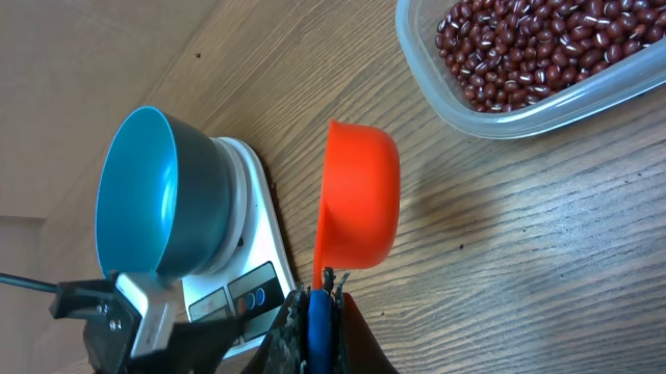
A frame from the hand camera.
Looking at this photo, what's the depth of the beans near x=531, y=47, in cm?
16.5cm.

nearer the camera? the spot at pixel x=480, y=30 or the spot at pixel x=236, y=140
The spot at pixel x=480, y=30.

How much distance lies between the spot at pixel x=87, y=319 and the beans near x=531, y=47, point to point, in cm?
30.1cm.

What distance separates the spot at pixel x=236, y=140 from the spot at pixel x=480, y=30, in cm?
24.8cm.

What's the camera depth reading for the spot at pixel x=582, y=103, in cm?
13.0cm.

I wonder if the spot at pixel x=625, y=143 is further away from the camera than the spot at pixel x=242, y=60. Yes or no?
No.

